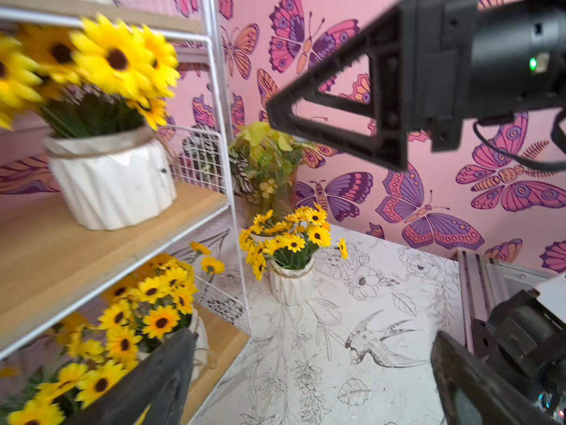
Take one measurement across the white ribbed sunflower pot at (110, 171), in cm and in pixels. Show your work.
Real span ≈ 7.8 cm
Opposite edges: (102, 136), (123, 227)
Span in the image = √((123 - 102)² + (227 - 136)²) = 93 px
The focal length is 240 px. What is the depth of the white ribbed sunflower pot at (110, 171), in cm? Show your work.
Depth = focal length · real span / span in the image = 240 · 7.8 / 93 = 20.1 cm
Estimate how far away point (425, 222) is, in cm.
61.9
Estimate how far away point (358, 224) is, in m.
0.714
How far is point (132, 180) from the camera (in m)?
0.217
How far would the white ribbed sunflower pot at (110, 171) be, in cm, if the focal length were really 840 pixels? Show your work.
Depth = focal length · real span / span in the image = 840 · 7.8 / 93 = 70.5 cm
